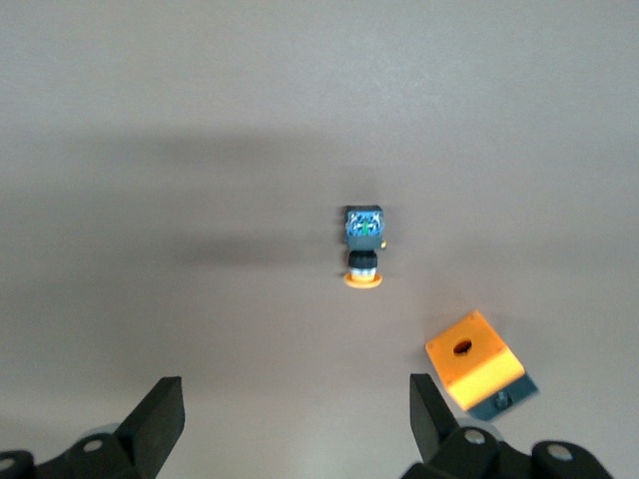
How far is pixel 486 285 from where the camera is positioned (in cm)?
41.5

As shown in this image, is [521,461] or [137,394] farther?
[137,394]

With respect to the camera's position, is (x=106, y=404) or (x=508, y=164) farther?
(x=106, y=404)

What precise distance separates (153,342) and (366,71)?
0.360 m

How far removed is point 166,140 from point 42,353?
28.7 centimetres

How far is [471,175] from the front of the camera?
0.375 meters

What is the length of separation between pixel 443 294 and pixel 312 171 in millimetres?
195

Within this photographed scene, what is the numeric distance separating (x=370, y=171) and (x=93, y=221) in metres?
0.278

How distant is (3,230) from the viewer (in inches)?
15.03

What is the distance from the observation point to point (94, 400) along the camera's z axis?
1.485 ft

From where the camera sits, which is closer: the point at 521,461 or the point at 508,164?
the point at 521,461

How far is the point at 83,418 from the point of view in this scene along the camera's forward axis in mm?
461

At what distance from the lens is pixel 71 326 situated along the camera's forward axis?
1.375 ft

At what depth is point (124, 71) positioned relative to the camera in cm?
33.7

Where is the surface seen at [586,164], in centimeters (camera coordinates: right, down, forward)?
(25.8, -7.5, 37.3)

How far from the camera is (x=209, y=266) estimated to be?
0.400 metres

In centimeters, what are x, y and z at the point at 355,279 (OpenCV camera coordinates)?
(3.4, 3.9, 38.4)
